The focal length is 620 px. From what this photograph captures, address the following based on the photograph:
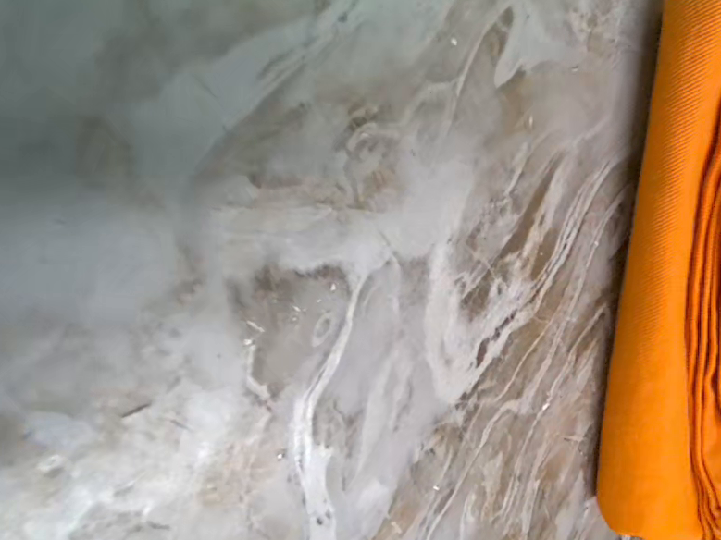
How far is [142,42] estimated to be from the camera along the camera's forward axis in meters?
0.139

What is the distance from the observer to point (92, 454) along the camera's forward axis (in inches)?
5.62

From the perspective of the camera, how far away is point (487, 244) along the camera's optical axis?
0.204m

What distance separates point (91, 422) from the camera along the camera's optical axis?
142 millimetres

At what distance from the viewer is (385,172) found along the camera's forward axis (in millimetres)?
177

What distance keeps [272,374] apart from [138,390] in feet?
0.104

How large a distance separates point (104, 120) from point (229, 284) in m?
0.040

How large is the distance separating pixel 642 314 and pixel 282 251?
161mm

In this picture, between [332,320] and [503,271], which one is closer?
[332,320]

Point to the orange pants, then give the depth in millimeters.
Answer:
(710,251), 251 millimeters

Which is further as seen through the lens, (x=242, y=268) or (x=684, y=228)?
(x=684, y=228)

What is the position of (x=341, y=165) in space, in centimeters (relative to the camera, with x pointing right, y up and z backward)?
(-0.3, 2.4, -16.8)

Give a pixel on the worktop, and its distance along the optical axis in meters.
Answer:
(275, 271), 0.162 meters

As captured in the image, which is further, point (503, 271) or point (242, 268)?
point (503, 271)

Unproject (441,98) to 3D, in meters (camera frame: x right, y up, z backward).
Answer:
(0.025, 0.045, -0.185)

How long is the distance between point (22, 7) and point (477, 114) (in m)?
0.114

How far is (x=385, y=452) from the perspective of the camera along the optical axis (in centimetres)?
19.2

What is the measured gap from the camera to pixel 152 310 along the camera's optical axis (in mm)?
146

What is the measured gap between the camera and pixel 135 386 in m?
0.146
